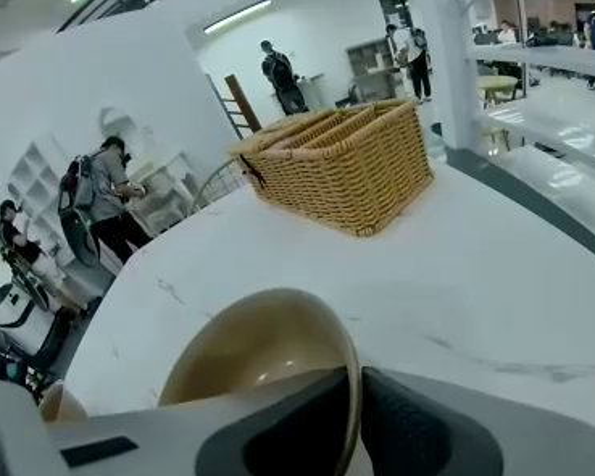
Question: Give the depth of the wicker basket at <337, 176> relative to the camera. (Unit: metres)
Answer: ~0.19 metres.

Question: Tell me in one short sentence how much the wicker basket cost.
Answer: I can't tell the basket's price from the photo.

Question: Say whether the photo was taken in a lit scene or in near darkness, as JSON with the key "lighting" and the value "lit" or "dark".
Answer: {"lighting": "lit"}

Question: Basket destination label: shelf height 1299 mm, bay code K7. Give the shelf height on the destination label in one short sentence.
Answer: The shelf height on the label is 1299 mm.

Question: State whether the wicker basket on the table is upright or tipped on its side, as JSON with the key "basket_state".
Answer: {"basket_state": "upright"}

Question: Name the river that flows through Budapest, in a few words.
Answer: The Danube

